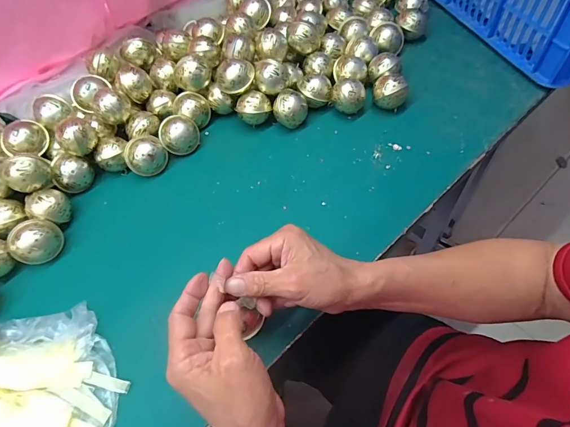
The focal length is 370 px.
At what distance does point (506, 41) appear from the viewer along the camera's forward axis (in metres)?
0.723

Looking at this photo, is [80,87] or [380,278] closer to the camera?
[380,278]

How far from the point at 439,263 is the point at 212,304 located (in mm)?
242

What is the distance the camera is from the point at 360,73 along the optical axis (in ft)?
2.128

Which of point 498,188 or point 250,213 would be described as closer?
point 250,213

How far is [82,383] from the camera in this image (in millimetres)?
426

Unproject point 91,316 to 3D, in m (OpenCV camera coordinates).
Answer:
(-0.239, 0.128, 0.457)

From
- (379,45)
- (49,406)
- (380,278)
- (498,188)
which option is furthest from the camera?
(498,188)

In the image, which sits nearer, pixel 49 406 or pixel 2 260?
pixel 49 406

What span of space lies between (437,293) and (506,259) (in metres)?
0.090

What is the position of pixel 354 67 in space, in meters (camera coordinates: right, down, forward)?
(0.122, -0.256, 0.645)

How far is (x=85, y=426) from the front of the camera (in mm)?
400

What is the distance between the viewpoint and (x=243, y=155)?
604 millimetres

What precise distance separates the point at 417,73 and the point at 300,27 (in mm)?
233

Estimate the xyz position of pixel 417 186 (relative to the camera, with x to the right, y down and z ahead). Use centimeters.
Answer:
(19.5, -4.0, 54.5)

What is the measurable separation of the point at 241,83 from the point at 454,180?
0.365 meters

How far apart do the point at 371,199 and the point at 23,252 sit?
492mm

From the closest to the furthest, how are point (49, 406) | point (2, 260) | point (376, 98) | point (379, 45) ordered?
point (49, 406) → point (2, 260) → point (376, 98) → point (379, 45)

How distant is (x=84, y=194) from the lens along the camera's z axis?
1.955 ft

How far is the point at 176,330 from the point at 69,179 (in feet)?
1.307

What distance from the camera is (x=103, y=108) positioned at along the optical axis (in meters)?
0.589

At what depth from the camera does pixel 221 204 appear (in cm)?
55.8

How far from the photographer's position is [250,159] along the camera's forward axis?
0.597 m
